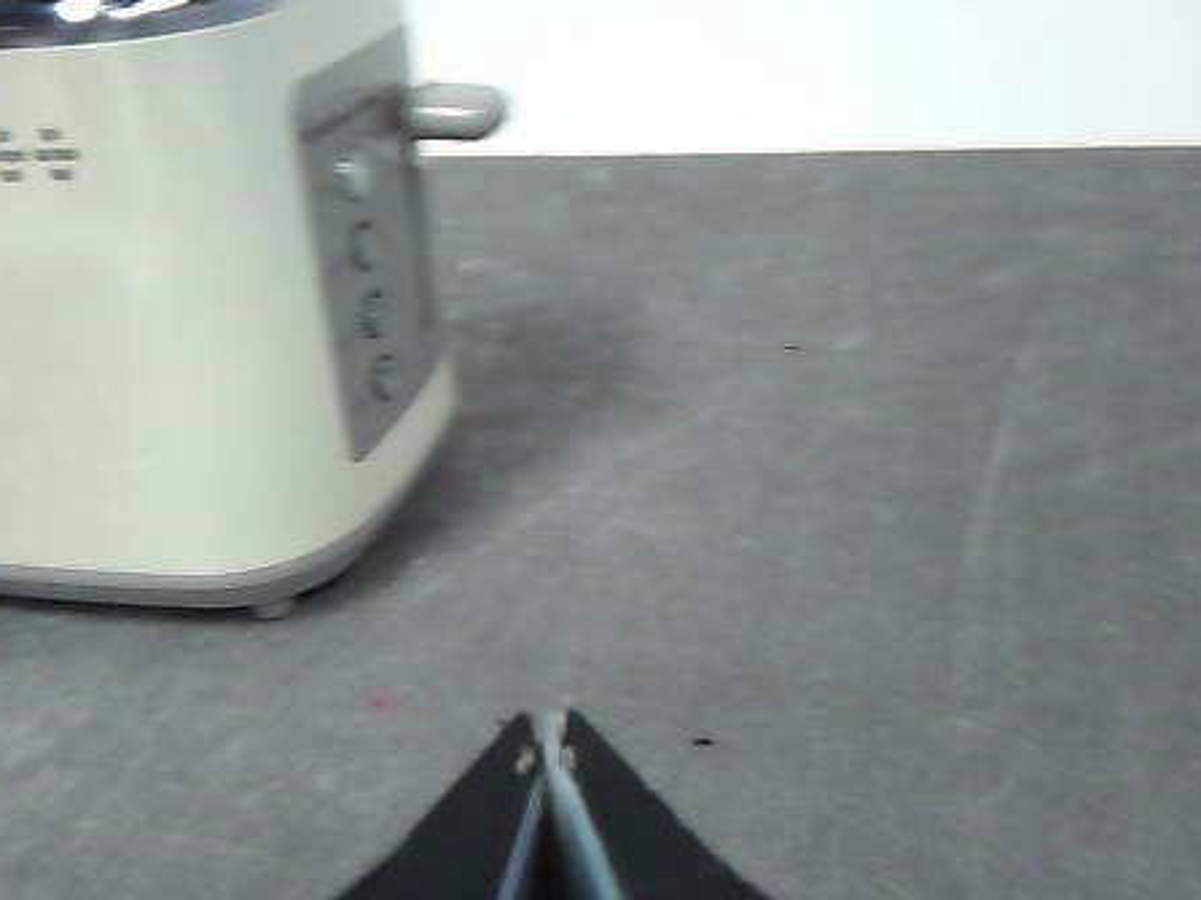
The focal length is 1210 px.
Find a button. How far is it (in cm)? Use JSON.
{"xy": [452, 111], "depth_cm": 35.2}
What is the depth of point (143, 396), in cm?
32.0
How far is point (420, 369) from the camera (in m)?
0.397
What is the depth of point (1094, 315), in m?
0.507
